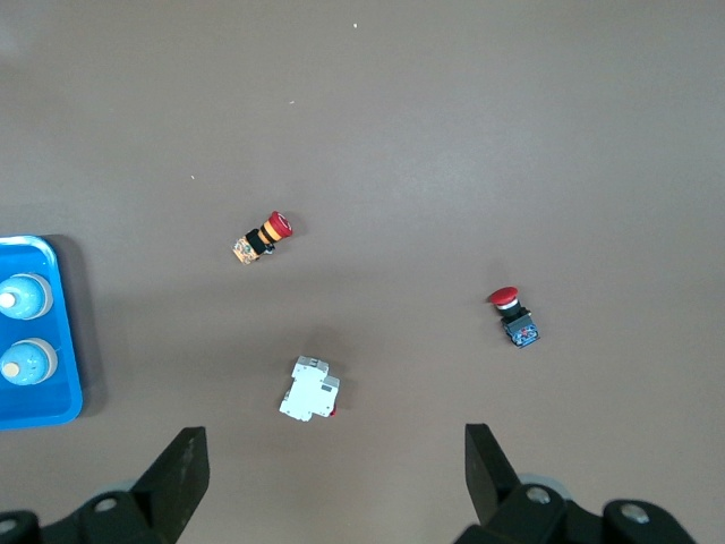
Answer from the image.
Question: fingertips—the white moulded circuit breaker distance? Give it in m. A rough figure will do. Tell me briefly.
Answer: 0.44 m in a straight line.

